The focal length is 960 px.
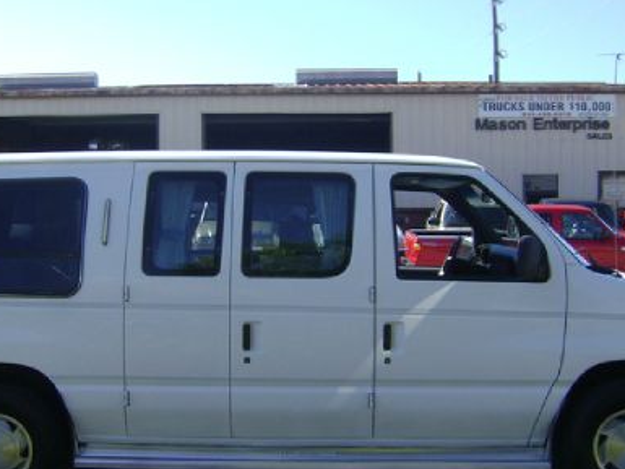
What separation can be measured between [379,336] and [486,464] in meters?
0.95

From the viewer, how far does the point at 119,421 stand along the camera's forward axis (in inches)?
216

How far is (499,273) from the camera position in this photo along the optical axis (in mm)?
5651

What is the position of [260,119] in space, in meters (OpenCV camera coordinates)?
(-1.50, -3.31, 27.79)

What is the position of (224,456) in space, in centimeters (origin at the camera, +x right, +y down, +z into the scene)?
(-50, 128, 543)

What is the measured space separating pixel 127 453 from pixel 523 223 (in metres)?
2.70

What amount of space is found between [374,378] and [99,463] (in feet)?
5.45

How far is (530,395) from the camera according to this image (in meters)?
5.52

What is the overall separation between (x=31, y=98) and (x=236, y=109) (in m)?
5.70

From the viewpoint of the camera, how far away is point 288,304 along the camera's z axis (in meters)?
5.43

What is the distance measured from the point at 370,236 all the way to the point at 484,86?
21414 mm

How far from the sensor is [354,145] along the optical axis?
112ft

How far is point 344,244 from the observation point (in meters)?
5.54

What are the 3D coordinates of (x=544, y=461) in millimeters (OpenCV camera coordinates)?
(1346, 1318, 5551)

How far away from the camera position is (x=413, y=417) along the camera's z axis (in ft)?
18.0

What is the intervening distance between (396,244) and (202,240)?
3.72 feet

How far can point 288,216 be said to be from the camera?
5580mm

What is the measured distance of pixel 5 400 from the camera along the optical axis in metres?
5.45
